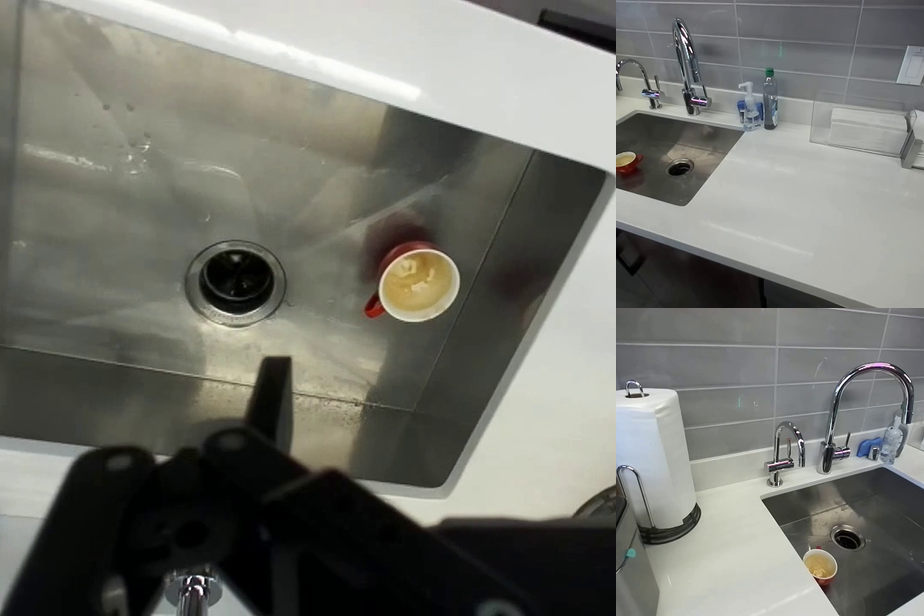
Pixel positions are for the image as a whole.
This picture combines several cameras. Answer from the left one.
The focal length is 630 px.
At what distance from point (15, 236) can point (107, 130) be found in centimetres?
15.8

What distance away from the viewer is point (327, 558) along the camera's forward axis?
0.279 feet

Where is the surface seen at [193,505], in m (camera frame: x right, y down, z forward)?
(-0.020, 0.035, 0.114)

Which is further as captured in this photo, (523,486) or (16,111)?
(523,486)

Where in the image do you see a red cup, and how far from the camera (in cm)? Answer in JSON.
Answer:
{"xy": [419, 283], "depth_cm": 73.7}

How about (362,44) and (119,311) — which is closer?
(362,44)

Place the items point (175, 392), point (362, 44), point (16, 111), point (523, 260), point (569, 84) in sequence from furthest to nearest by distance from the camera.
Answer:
1. point (175, 392)
2. point (523, 260)
3. point (16, 111)
4. point (569, 84)
5. point (362, 44)

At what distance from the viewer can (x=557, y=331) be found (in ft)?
2.029

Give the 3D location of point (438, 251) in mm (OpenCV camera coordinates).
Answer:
(143, -61, 677)

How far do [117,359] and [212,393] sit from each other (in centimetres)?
12.3

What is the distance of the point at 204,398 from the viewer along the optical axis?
776 millimetres

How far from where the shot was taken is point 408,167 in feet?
2.259

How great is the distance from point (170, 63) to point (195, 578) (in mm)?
487

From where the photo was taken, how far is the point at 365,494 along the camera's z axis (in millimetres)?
93

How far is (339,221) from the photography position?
28.20 inches

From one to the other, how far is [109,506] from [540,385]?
0.622 metres

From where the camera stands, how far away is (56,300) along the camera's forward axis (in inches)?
28.84

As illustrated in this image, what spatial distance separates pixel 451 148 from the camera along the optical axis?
680 millimetres
